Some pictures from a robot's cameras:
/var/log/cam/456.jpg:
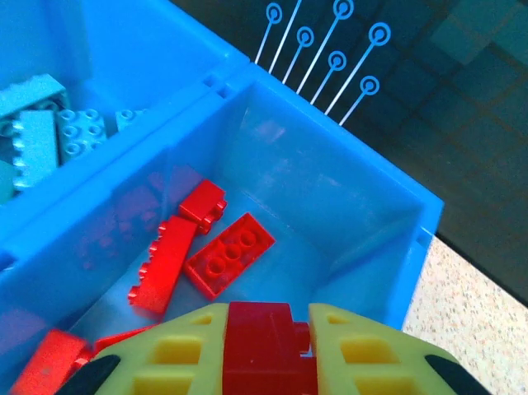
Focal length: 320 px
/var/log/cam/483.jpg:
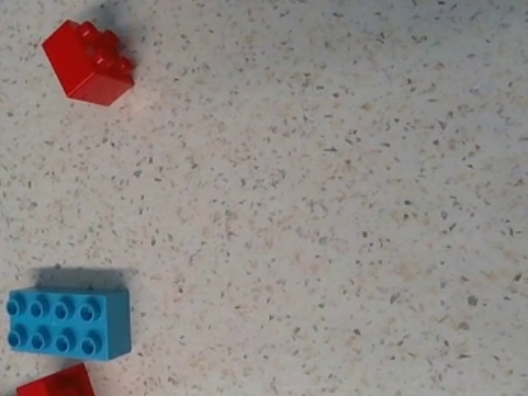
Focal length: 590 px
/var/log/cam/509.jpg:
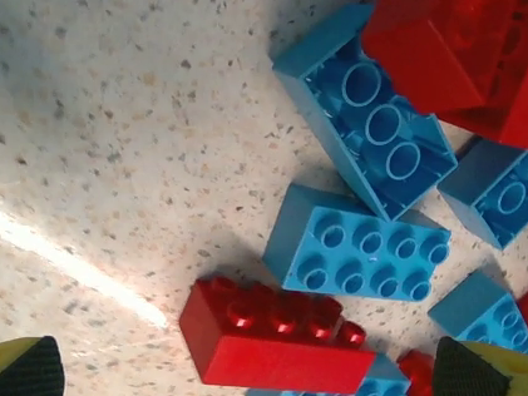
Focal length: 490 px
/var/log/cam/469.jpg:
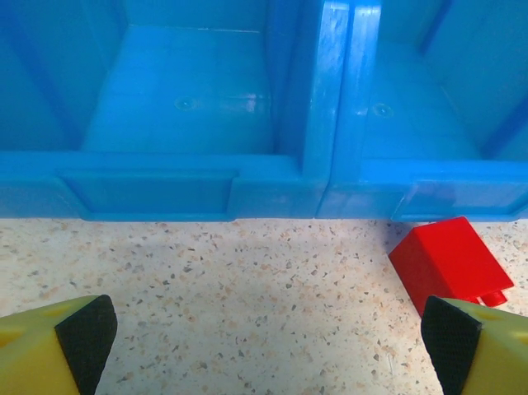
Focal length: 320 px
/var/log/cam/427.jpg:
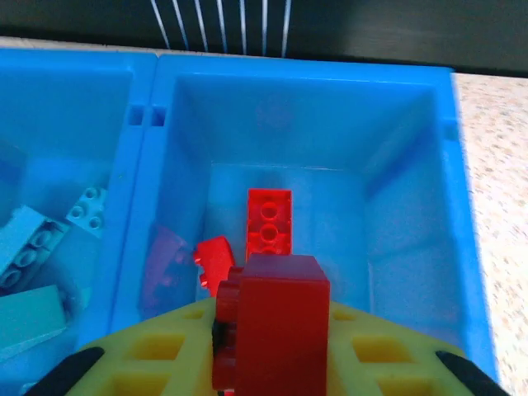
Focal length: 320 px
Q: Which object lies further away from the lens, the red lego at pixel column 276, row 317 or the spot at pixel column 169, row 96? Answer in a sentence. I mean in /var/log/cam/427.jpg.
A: Of the red lego at pixel column 276, row 317 and the spot at pixel column 169, row 96, the more remote from the camera is the spot at pixel column 169, row 96.
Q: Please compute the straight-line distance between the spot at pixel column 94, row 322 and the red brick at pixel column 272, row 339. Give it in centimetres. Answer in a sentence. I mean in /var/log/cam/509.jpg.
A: From the spot at pixel column 94, row 322 to the red brick at pixel column 272, row 339 it is 6.1 centimetres.
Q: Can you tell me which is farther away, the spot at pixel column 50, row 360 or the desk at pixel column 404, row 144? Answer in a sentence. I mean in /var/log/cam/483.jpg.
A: Between the spot at pixel column 50, row 360 and the desk at pixel column 404, row 144, the more distant from the lens is the spot at pixel column 50, row 360.
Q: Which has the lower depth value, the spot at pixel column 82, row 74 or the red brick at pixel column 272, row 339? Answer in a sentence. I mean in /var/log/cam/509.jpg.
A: Measured from the camera, the closer of the spot at pixel column 82, row 74 and the red brick at pixel column 272, row 339 is the spot at pixel column 82, row 74.
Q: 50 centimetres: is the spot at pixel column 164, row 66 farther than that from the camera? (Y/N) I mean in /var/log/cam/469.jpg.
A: N
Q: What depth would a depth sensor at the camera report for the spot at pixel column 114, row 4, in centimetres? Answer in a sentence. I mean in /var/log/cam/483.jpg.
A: Along the camera's viewing axis, the spot at pixel column 114, row 4 is 29.5 centimetres out.
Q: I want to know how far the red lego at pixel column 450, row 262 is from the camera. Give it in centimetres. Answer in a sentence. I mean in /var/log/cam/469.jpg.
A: Along the camera's viewing axis, the red lego at pixel column 450, row 262 is 14.8 centimetres out.
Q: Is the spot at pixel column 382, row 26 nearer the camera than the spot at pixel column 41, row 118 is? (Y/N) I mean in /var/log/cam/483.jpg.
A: Y
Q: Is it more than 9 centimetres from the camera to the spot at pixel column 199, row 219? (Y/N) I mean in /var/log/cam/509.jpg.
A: Y
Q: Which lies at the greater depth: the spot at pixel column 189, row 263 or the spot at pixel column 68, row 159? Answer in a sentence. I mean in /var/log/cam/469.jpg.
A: Between the spot at pixel column 189, row 263 and the spot at pixel column 68, row 159, the greater distance from the camera belongs to the spot at pixel column 189, row 263.
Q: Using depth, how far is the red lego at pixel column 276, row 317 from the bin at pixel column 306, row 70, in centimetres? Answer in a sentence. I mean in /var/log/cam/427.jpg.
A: The straight-line distance between the red lego at pixel column 276, row 317 and the bin at pixel column 306, row 70 is 13.4 centimetres.
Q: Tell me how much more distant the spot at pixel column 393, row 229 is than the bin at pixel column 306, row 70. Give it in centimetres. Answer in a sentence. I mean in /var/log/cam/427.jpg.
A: From the camera, the spot at pixel column 393, row 229 is more distant than the bin at pixel column 306, row 70 by 3.7 centimetres.
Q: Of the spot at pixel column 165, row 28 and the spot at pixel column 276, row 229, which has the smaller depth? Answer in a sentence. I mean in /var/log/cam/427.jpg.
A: Out of the spot at pixel column 165, row 28 and the spot at pixel column 276, row 229, closest to the camera is the spot at pixel column 276, row 229.
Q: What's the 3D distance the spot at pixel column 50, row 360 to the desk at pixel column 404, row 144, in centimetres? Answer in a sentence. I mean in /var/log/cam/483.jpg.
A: The spot at pixel column 50, row 360 and the desk at pixel column 404, row 144 are 21.4 centimetres apart.
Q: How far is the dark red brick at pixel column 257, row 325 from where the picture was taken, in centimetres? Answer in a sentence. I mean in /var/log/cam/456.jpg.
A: The distance from the camera to the dark red brick at pixel column 257, row 325 comes out to 8.2 centimetres.
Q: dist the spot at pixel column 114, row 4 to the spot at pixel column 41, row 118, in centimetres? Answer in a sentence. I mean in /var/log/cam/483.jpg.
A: A straight line from the spot at pixel column 114, row 4 to the spot at pixel column 41, row 118 would be 7.3 centimetres long.
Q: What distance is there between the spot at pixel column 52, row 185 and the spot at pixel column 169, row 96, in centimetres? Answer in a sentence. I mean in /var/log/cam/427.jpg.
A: The segment joining the spot at pixel column 52, row 185 and the spot at pixel column 169, row 96 has a length of 16.4 centimetres.
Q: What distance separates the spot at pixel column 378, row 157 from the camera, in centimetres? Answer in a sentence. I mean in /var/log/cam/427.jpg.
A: The camera is separated from the spot at pixel column 378, row 157 by 22.4 centimetres.
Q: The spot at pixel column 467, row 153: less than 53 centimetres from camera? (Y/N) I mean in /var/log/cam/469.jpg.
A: Y
